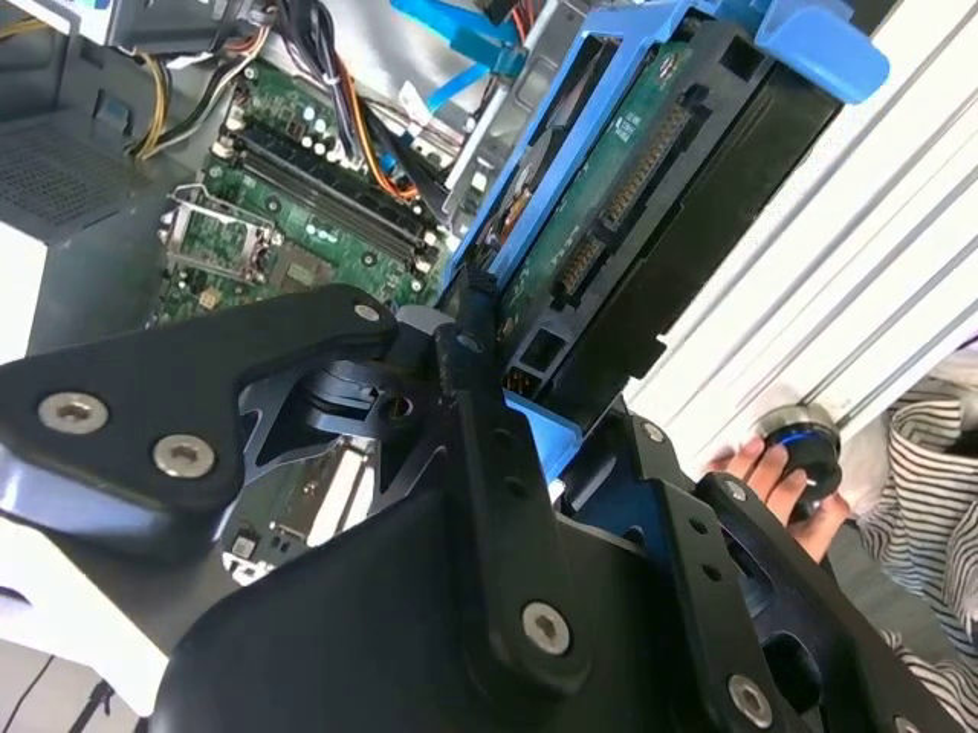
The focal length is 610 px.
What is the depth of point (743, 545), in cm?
11.0
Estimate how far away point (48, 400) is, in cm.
6.7
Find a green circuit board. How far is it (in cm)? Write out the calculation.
Pixel: (616, 151)
Opposite edges: (503, 338), (687, 46)
Apparent size = √((687 - 503)² + (338 - 46)²) = 345 px
Actual size ≈ 6.7 cm
Distance from the camera = focal length · actual size / apparent size = 610 · 6.7 / 345 = 11.8 cm
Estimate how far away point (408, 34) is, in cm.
37.9
